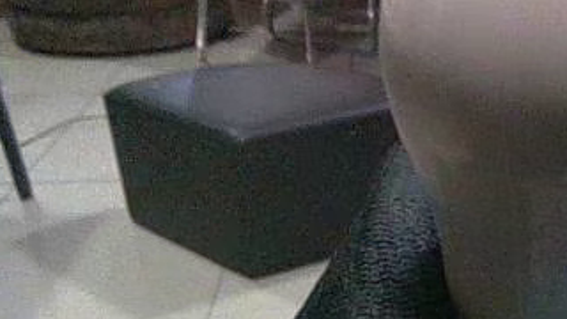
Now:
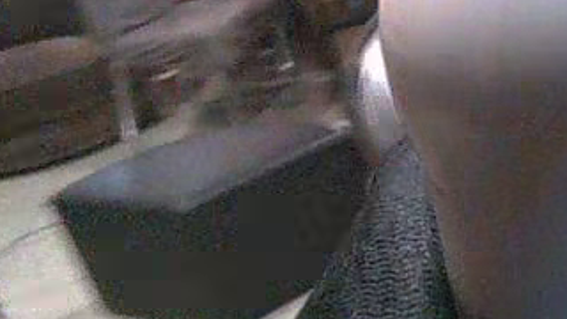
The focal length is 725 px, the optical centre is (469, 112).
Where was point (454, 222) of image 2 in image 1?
on the gripper
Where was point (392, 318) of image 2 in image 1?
on the gripper
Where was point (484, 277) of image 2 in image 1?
on the gripper
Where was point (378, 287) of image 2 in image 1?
on the gripper
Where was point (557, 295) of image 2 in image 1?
on the gripper
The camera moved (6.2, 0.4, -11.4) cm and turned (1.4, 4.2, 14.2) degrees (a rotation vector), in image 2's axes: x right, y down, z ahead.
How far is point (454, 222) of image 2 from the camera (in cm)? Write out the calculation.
Same point in image 1: it moves with the camera, so can't triangulate
Depth: about 5.8 cm
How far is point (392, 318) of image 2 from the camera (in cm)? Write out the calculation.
Same point in image 1: it moves with the camera, so can't triangulate
Depth: about 6.0 cm
